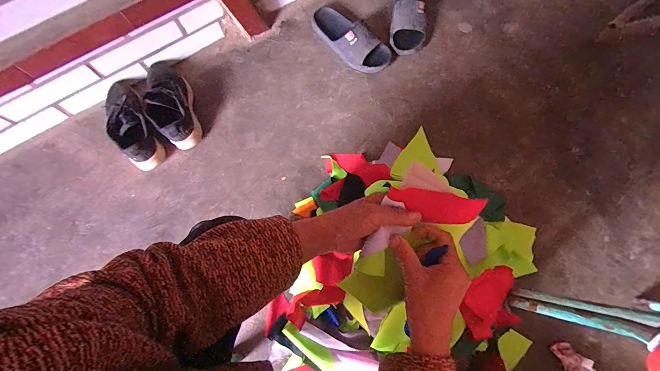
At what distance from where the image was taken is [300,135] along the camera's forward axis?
0.914 meters

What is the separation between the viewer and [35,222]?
0.837 m

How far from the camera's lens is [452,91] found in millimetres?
950

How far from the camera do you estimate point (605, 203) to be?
85.7cm

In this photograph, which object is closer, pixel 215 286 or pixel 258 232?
pixel 215 286

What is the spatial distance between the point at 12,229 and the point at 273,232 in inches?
34.53

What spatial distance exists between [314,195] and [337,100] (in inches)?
11.55

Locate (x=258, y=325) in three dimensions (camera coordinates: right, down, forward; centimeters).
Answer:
(-17.0, 33.3, 77.7)

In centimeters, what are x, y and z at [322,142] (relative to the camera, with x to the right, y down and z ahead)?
(-2.0, -12.0, 90.6)

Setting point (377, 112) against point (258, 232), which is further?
point (377, 112)

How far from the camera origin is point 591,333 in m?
0.806

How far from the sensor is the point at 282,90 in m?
0.954

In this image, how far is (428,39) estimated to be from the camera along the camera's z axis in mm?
978

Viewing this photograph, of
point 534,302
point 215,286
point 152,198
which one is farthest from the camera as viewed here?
point 152,198

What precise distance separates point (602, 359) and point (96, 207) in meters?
1.323

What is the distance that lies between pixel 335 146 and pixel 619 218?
2.498 ft

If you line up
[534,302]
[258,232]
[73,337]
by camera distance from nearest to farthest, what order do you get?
[73,337] < [258,232] < [534,302]

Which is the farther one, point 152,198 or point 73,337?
point 152,198

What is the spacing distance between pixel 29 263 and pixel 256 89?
737mm

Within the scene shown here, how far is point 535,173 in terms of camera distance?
89.1cm

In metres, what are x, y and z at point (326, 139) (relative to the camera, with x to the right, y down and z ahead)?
(-0.010, -0.128, 0.911)

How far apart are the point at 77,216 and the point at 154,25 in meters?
0.523

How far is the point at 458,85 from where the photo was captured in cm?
95.3
